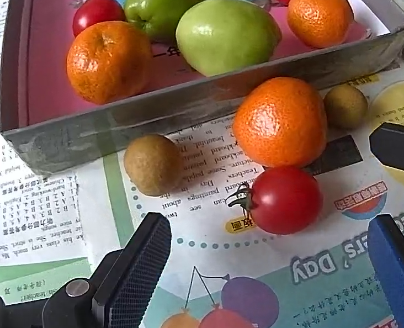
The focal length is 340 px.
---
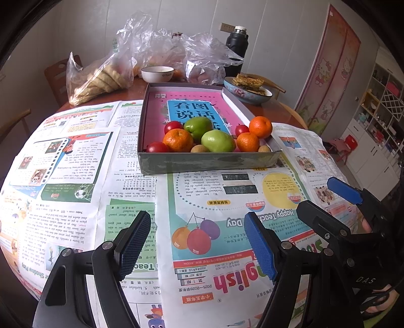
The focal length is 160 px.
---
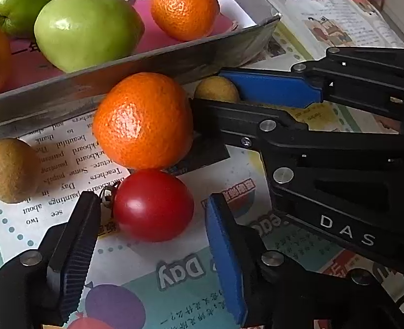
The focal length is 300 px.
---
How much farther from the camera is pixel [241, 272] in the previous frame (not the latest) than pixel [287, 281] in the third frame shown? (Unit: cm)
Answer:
6.4 centimeters
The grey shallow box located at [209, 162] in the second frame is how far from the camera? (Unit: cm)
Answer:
21.4 centimeters
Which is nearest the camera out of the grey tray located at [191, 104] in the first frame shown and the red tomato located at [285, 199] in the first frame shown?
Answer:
The red tomato
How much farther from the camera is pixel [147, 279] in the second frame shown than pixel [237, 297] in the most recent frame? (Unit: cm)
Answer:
4.5 centimeters
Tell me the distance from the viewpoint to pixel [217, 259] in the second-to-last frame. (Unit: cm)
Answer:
14.7 centimeters
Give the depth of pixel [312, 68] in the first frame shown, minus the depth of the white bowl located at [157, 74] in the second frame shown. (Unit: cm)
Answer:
-25.0 centimeters
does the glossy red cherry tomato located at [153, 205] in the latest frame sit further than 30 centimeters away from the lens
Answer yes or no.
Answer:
No
